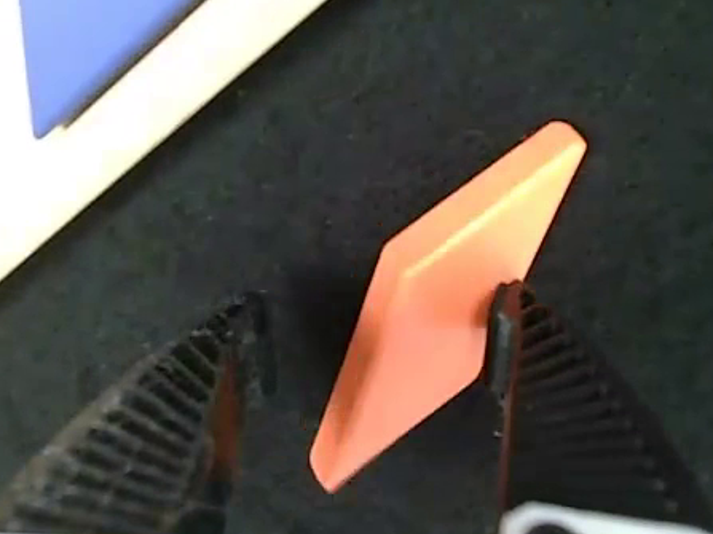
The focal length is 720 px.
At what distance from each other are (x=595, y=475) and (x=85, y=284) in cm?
8.7

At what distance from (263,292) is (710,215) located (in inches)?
3.01

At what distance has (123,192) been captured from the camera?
0.117 meters

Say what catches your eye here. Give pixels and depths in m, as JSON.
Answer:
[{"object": "orange parallelogram", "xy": [444, 292], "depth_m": 0.121}]

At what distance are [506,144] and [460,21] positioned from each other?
0.021 meters

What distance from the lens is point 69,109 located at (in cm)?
10.7

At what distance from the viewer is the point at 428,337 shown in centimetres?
12.6

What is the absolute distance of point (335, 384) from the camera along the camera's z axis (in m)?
0.137

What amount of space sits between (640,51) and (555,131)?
0.65 inches

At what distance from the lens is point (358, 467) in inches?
5.91

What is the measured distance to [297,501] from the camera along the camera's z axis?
15.5cm

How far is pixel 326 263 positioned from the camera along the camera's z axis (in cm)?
12.6

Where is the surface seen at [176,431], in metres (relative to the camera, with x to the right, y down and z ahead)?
(-0.024, 0.022, 0.096)

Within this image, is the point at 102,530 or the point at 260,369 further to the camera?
the point at 260,369

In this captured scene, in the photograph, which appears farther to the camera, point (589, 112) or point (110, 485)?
point (589, 112)

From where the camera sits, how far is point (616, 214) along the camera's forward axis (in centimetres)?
12.3

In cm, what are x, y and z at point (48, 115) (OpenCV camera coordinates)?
(-4.7, -2.3, 10.8)

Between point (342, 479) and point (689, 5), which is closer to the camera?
point (689, 5)
